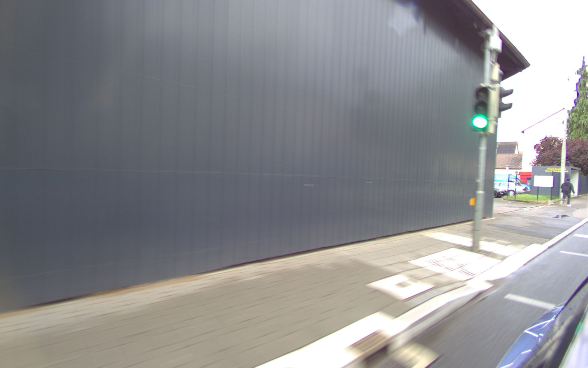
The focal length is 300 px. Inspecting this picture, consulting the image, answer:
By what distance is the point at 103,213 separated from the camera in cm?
314

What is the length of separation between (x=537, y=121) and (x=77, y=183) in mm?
67975

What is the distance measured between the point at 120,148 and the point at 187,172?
2.47ft

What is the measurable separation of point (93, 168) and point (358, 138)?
4.38m

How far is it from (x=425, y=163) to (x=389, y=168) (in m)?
1.66

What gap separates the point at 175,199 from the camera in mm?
3622

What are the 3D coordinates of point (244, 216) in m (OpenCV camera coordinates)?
(-0.64, 0.49, 4.29)

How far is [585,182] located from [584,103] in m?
20.2

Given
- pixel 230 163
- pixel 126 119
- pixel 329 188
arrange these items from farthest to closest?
1. pixel 329 188
2. pixel 230 163
3. pixel 126 119

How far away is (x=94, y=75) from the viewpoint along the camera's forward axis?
3.02 m

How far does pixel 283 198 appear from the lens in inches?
186

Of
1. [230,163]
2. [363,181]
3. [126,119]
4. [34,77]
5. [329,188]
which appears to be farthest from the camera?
[363,181]

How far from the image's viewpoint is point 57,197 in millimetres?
2908

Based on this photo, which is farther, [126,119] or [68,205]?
[126,119]

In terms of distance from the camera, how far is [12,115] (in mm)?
2647

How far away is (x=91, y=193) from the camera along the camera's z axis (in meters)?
3.05

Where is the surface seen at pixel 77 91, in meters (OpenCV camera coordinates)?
(-2.08, -0.84, 2.98)

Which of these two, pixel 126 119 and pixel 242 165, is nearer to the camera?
pixel 126 119

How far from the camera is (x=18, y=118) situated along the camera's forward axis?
2.69 m

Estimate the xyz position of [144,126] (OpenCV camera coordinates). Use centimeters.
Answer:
(-162, -58, 338)

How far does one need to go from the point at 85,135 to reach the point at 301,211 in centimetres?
310

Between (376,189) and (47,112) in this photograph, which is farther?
(376,189)

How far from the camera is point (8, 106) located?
263 cm
